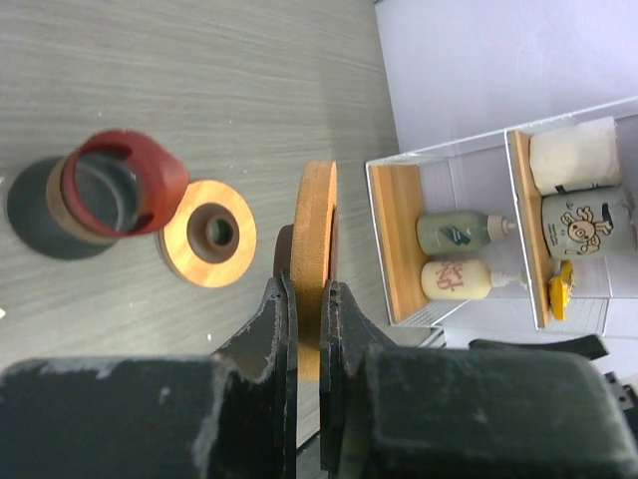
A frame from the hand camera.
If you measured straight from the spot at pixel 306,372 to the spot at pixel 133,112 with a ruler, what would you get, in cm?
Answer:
About 36.6 centimeters apart.
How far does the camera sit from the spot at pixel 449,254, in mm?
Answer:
805 millimeters, roughly.
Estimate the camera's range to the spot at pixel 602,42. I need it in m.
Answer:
0.609 meters from the camera.
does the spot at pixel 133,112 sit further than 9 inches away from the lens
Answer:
Yes
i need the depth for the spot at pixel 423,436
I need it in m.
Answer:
Its depth is about 0.030 meters.
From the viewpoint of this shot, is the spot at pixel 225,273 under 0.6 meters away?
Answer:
Yes
